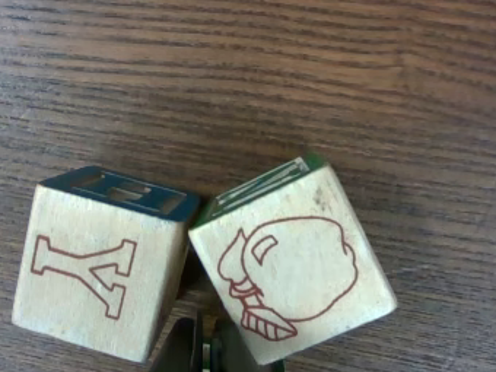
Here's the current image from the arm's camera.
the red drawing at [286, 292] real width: 2 cm
